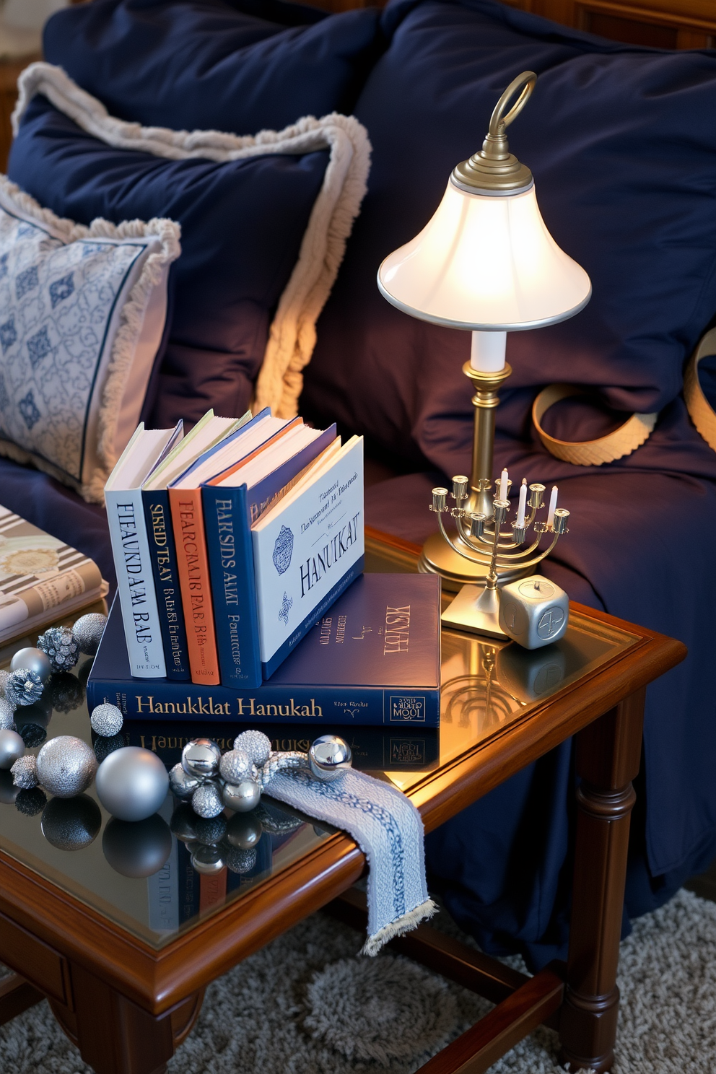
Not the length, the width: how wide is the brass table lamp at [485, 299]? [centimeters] 19.2cm
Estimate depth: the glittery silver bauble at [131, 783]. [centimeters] 140.4cm
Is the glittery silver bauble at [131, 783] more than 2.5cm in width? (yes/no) yes
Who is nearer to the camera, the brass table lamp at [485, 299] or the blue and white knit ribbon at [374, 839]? the blue and white knit ribbon
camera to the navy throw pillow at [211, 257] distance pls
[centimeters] 215.7cm
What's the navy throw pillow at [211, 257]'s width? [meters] 0.419m
